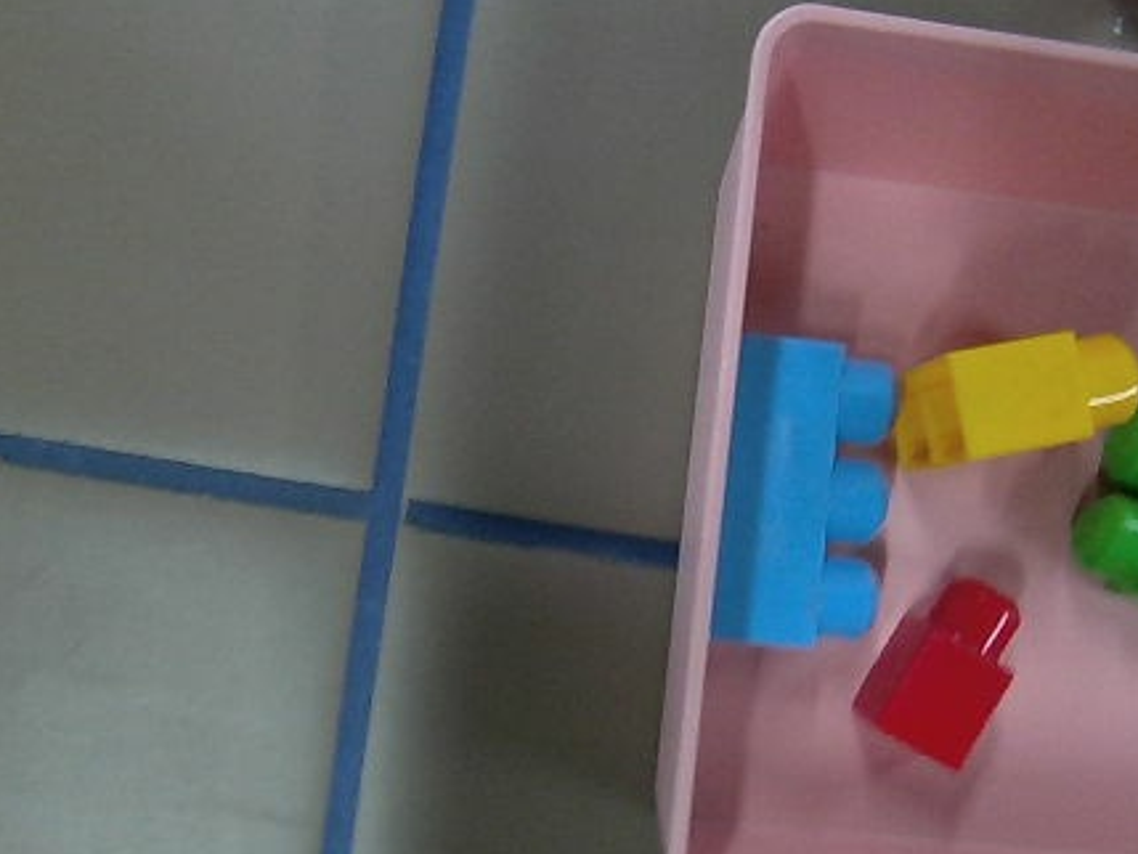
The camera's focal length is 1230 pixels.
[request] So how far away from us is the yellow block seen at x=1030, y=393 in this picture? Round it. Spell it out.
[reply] Thirty-six centimetres
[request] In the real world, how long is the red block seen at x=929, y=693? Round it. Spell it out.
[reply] Six centimetres
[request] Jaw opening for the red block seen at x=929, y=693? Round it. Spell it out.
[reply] Four centimetres
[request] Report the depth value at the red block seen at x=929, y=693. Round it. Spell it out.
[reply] Thirty-eight centimetres
